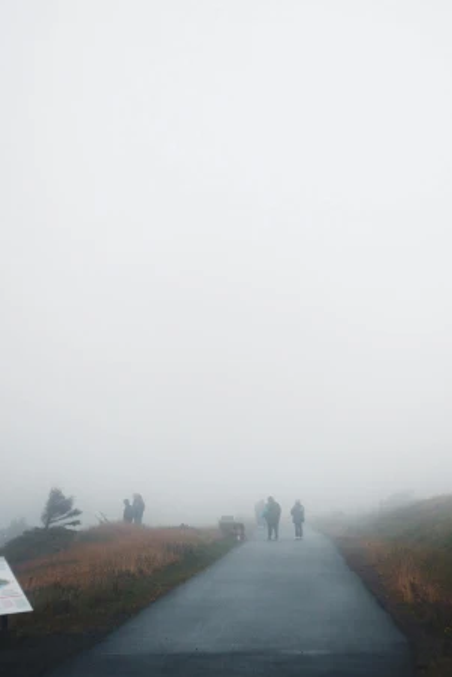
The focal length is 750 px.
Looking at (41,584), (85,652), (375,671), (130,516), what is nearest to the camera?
(375,671)

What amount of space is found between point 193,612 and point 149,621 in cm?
167

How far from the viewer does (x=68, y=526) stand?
1850 inches

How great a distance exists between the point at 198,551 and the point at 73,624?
56.9 feet

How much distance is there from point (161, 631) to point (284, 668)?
4.44 meters

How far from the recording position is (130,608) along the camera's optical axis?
64.9 feet

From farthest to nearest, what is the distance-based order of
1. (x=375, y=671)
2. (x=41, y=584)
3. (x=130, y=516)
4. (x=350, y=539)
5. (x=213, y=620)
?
(x=130, y=516) → (x=350, y=539) → (x=41, y=584) → (x=213, y=620) → (x=375, y=671)

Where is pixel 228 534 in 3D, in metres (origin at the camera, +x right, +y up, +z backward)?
(0.16, -12.31, -46.98)

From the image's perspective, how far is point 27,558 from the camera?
39.7 meters

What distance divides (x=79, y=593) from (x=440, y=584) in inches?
394

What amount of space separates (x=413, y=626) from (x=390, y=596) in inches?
177

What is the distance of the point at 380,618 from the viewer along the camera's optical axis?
1748 cm

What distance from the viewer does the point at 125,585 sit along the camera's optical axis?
903 inches

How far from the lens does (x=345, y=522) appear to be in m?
74.8

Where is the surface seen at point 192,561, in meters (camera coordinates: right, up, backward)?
(-1.41, -9.37, -31.48)

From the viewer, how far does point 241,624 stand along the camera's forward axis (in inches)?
688

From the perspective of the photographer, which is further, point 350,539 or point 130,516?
point 130,516

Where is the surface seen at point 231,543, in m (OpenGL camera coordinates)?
(0.31, -11.71, -42.75)

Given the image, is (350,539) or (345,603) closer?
(345,603)

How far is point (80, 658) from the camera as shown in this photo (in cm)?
1410

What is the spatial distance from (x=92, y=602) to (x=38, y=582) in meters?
4.75

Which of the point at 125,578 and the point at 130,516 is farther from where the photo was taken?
the point at 130,516

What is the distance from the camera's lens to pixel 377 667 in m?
12.8
